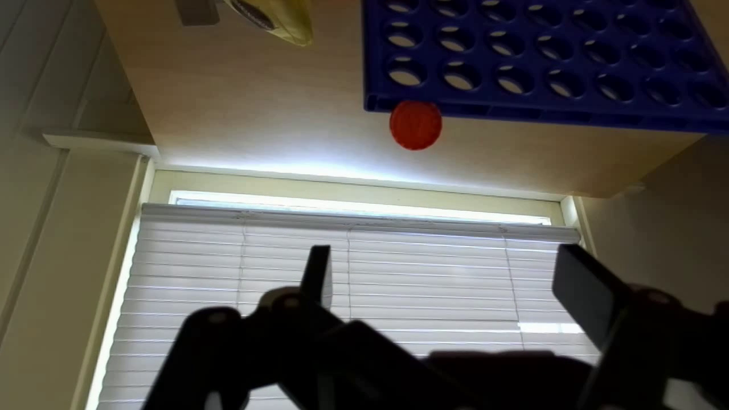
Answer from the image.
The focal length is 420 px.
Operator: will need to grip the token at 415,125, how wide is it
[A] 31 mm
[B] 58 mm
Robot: A
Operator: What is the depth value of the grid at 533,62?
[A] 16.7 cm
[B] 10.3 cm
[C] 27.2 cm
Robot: C
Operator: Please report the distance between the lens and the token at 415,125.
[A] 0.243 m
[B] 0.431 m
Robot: A
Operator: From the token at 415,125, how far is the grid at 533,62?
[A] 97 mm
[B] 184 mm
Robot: A
